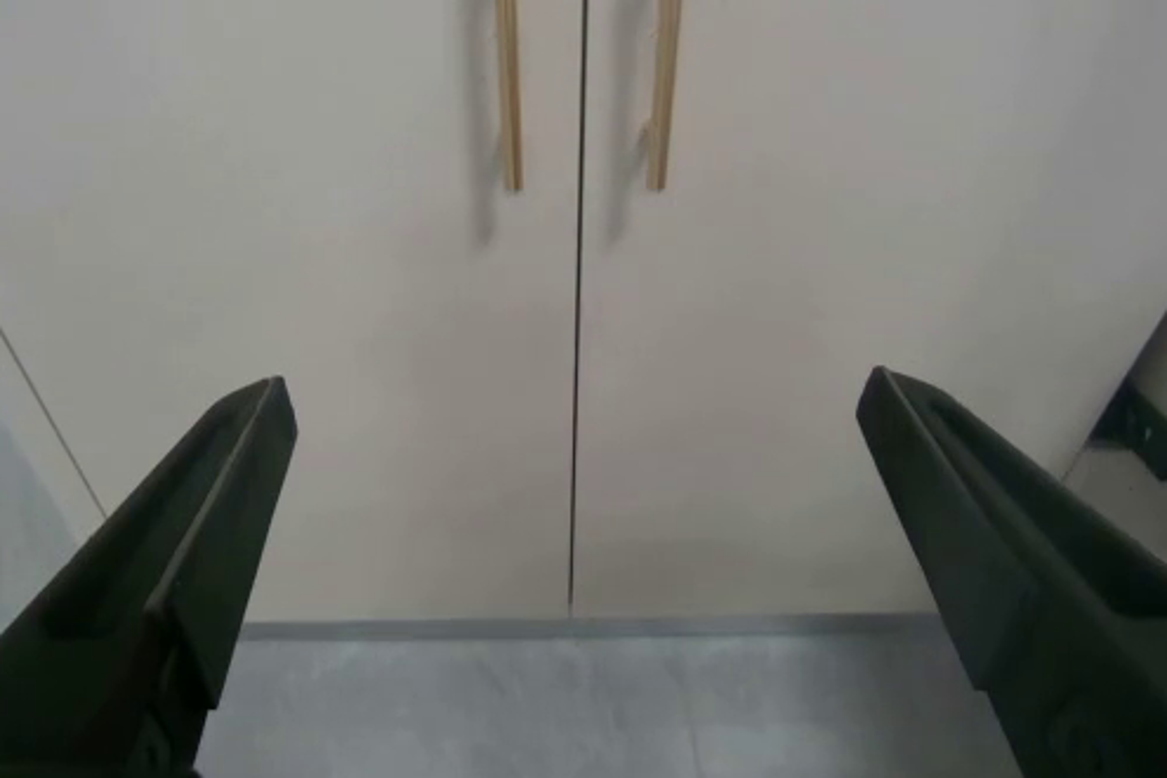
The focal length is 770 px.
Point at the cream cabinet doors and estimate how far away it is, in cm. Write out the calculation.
Location: (833, 307)
Edges: (583, 307), (1165, 307)
Size in the image = 1165 − 583 = 582 px
Physical size ≈ 38.9 cm
Distance from the camera = focal length × physical size ÷ size in the image = 770 × 38.9 ÷ 582 = 51.5 cm
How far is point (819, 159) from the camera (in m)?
0.444
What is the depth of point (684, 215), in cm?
46.9
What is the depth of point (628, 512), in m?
0.655
